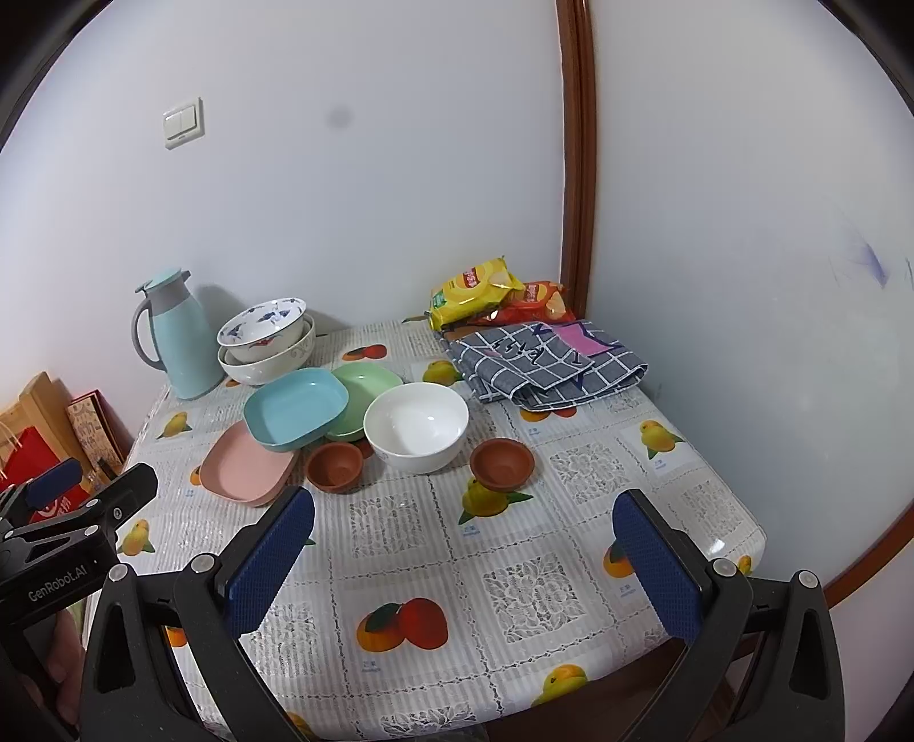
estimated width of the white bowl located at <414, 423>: 11.8 centimeters.
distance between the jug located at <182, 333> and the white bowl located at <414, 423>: 46.1 centimeters.
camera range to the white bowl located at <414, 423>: 44.9 centimeters.
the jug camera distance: 47.4 centimeters.
